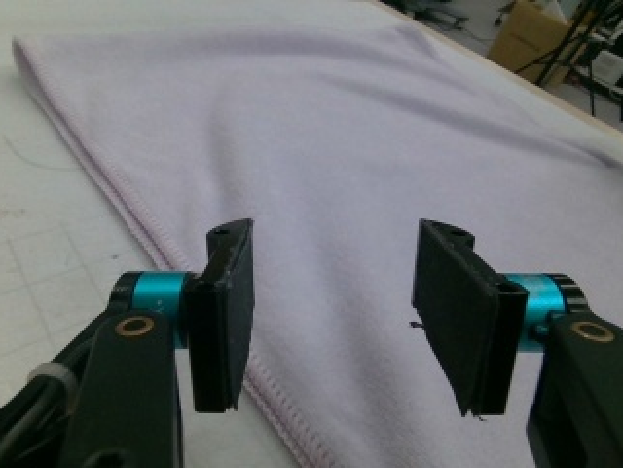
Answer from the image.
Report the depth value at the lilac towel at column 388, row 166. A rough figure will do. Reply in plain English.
Relative to the camera, the lilac towel at column 388, row 166 sits at a depth of 0.27 m.

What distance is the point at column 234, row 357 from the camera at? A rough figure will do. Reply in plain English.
Along the camera's viewing axis, the point at column 234, row 357 is 0.08 m out.

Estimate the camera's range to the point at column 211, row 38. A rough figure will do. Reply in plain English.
The point at column 211, row 38 sits 0.34 m from the camera.

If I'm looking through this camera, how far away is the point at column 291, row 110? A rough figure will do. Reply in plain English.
The point at column 291, row 110 is at a depth of 0.29 m.

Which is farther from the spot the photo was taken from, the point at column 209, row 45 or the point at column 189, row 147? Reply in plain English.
Seen from the camera, of the point at column 209, row 45 and the point at column 189, row 147 the further one is the point at column 209, row 45.

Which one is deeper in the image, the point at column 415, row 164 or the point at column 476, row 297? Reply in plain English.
Between the point at column 415, row 164 and the point at column 476, row 297, the one that lies farther from the camera is the point at column 415, row 164.

